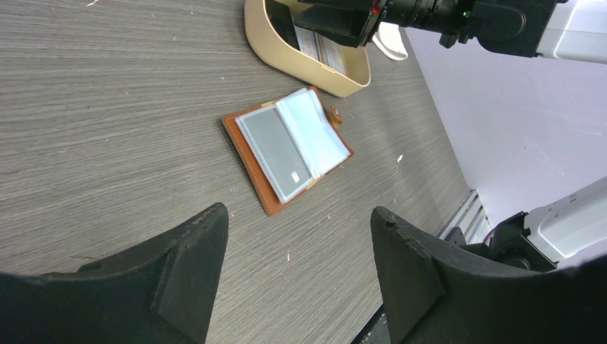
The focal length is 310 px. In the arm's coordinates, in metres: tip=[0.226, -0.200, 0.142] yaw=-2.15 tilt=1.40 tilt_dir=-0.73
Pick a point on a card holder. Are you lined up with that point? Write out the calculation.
Card holder: pixel (270, 202)
Going straight down, the gripper lands at: (185, 253)
Offset right in the image: about 0.072 m
Offset up in the image: about 0.059 m
Image right, in the arm's axes = (cos(yaw), sin(yaw)) = (cos(-2.15), sin(-2.15)) = (-0.547, -0.837)
Image up, in the arm's axes = (-sin(yaw), cos(yaw)) = (0.837, -0.547)
Move = offset right * image right + offset up * image up = 0.072 * (-0.547, -0.837) + 0.059 * (0.837, -0.547) = (0.010, -0.093) m
Goal = tip + move = (0.226, -0.200) + (0.010, -0.093) = (0.236, -0.293) m
Length of the move = sqrt(0.010^2 + (-0.093)^2) = 0.094 m
Lined up (within 0.02 m)? 0.094 >= 0.02, so no
